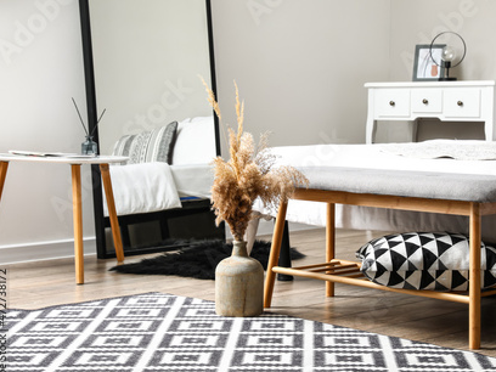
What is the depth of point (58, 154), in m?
3.512
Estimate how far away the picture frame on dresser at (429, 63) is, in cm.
490.2
